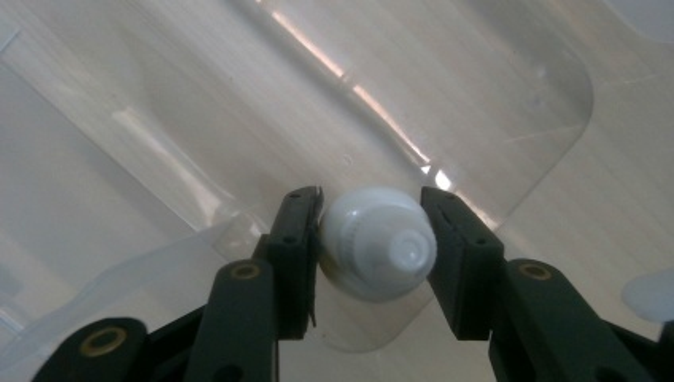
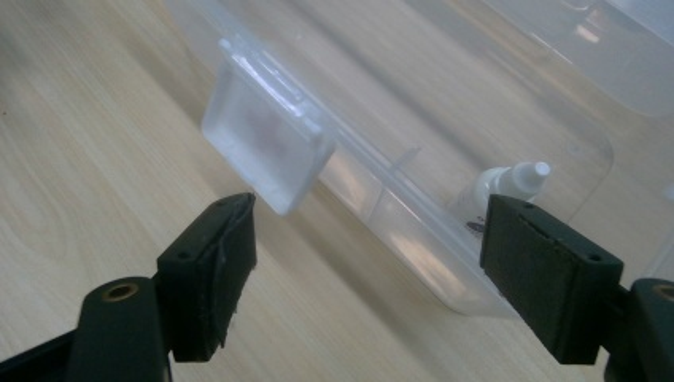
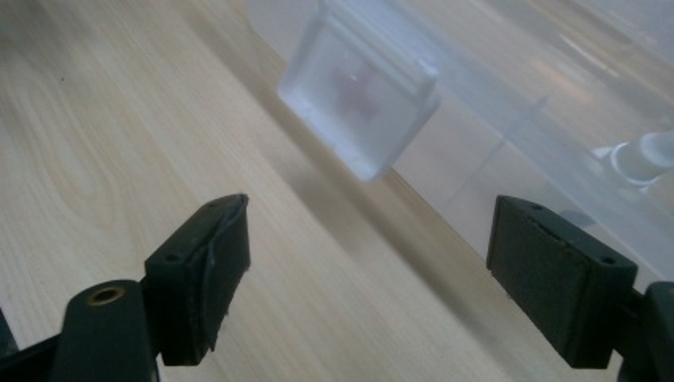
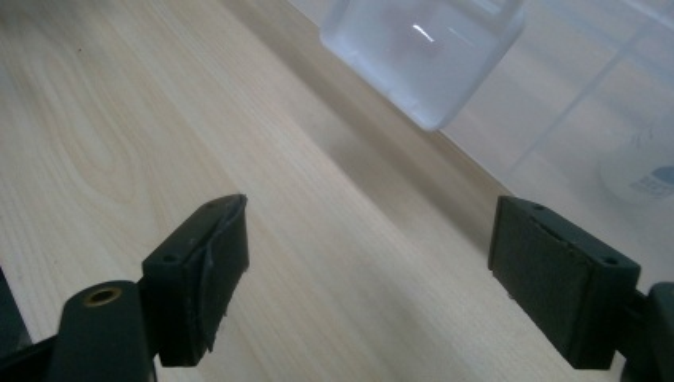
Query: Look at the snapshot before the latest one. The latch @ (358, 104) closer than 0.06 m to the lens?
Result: nope
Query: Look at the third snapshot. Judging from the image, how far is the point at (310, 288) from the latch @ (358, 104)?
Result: roughly 0.098 m
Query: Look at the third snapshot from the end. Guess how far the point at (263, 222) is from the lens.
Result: roughly 0.220 m
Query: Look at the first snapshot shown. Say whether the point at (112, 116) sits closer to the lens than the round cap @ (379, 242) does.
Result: nope
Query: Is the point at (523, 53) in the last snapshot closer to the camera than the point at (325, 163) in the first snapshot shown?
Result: nope
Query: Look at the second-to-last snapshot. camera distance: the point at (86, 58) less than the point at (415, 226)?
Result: nope
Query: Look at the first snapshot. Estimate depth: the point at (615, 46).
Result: roughly 0.157 m
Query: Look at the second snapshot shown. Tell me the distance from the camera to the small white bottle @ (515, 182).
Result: roughly 0.154 m
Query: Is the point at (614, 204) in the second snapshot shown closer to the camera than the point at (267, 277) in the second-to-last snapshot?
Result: nope
